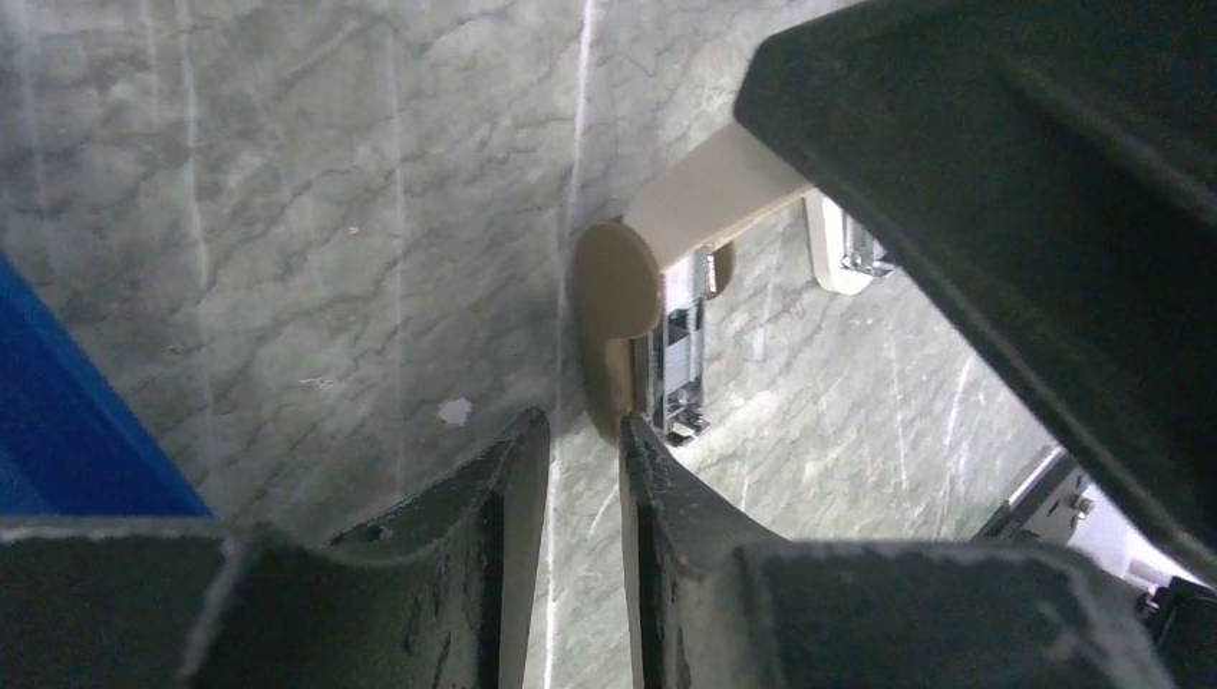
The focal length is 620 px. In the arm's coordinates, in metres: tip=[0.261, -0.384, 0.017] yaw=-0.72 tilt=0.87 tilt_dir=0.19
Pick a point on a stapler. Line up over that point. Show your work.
Stapler: pixel (656, 254)
Spot straight below the gripper: (558, 408)
Offset right in the image ≈ 0.005 m
Offset up in the image ≈ 0.040 m
Image right, in the arm's axes = (cos(yaw), sin(yaw)) = (cos(-0.72), sin(-0.72)) = (0.752, -0.659)
Image up, in the arm's axes = (-sin(yaw), cos(yaw)) = (0.659, 0.752)
Move = offset right × image right + offset up × image up = 0.005 × (0.752, -0.659) + 0.040 × (0.659, 0.752) = (0.030, 0.027) m
Target = tip + move = (0.261, -0.384) + (0.030, 0.027) = (0.291, -0.357) m
Length of the move = √(0.030² + 0.027²) = 0.040 m
Lined up already (within 0.02 m)? 0.040 ≥ 0.02, so no
